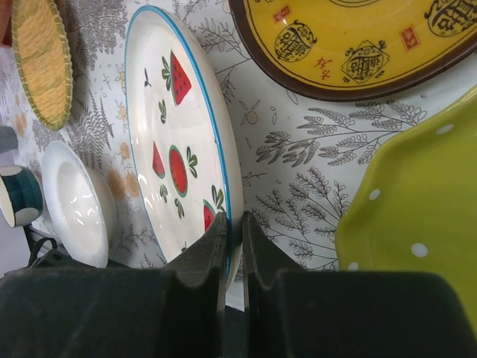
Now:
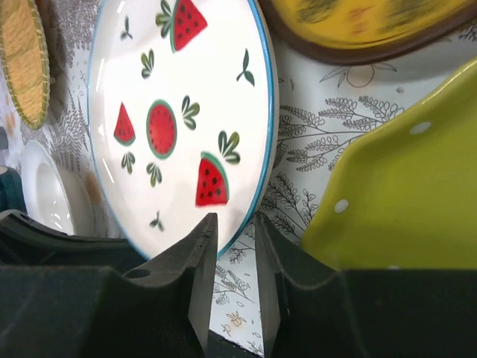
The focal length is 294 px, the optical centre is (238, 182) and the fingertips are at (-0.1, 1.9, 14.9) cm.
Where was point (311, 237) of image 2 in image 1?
[348, 220]
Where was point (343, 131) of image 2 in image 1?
[372, 130]
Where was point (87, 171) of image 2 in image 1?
[110, 169]
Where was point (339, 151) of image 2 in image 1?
[368, 147]
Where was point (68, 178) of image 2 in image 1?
[94, 177]
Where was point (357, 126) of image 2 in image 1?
[384, 126]
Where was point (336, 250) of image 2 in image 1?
[368, 230]
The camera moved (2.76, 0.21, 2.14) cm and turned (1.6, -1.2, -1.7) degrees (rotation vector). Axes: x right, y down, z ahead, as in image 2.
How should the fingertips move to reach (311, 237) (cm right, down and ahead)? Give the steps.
Same point in image 1: (348, 220)
Lens distortion: small
Corrected for the turn = (348, 220) rotated by (-1.6, 1.2, 1.7) degrees = (354, 232)
Shift in x = 354 - 311 = 43 px
Pixels from centre = 354 - 238 = 116 px
Depth = (focal length × move right - pixels from centre × move ahead) / shift = (294 × 2.76 - 116 × 2.14) / 43 = (811.44 - 248.24) / 43 = 563.2 / 43 = 13.1 cm
Right of the camera = (x - centre x) × depth / focal length = (311 - 238) × 13.1 / 294 = 3.3 cm
Down from the camera = (y - centre y) × depth / focal length = (237 - 182) × 13.1 / 294 = 2.5 cm
From the fingertips = (right, down, depth) - fingertips = (3.3, 2.5, 13.1) - (-0.1, 1.9, 14.9) = (3.4, 0.6, -1.8) cm
Between the fingers? maybe
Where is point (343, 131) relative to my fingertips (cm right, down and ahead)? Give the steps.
Same point in image 1: (372, 130)
Lens distortion: small
Corrected for the turn = (372, 130) rotated by (-1.6, 1.2, 1.7) degrees = (380, 142)
Shift in x = 380 - 343 = 37 px
Pixels from centre = 380 - 238 = 142 px
Depth = (focal length × move right - pixels from centre × move ahead) / shift = (294 × 2.76 - 142 × 2.14) / 37 = (811.44 - 303.88) / 37 = 507.56 / 37 = 13.7 cm
Right of the camera = (x - centre x) × depth / focal length = (343 - 238) × 13.7 / 294 = 4.9 cm
Down from the camera = (y - centre y) × depth / focal length = (131 - 182) × 13.7 / 294 = -2.4 cm
From the fingertips = (right, down, depth) - fingertips = (4.9, -2.4, 13.7) - (-0.1, 1.9, 14.9) = (5.0, -4.3, -1.2) cm
Between the fingers? no
